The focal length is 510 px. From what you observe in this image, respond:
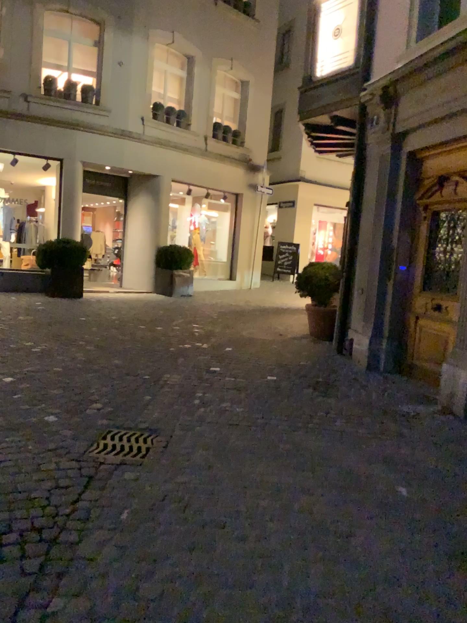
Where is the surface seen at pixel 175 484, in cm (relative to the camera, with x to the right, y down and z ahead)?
(-31, 97, 277)

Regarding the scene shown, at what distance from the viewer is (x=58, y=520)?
2.35 meters

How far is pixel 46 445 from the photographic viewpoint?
316cm

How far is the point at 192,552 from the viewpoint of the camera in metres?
2.16

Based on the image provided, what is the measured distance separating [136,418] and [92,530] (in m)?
1.48

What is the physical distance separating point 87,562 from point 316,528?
1033mm

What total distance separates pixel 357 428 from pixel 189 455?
135 centimetres

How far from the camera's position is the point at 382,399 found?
4.63 meters

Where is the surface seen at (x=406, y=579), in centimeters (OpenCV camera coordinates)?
(70, 110, 206)

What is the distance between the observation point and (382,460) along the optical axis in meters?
3.23

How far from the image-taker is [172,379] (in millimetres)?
4703

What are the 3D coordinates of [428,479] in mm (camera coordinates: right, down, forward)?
(1140, 1018, 2982)

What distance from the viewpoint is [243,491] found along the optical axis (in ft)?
8.93

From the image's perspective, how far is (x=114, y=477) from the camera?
2.81m

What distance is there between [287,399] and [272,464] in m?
1.39

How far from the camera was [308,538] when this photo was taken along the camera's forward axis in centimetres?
232

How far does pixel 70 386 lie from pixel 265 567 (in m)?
2.65
